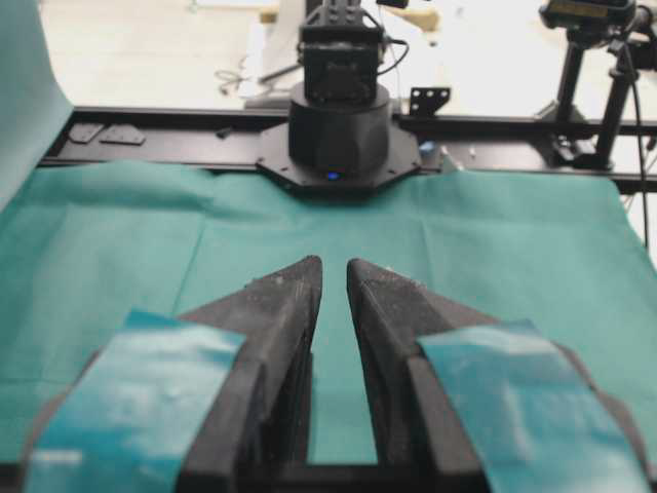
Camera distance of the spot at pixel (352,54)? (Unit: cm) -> About 69.6 cm.
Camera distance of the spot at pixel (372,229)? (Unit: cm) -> About 72.7 cm.
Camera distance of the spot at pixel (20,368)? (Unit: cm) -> About 51.8 cm.
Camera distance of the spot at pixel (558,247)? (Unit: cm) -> About 71.2 cm.
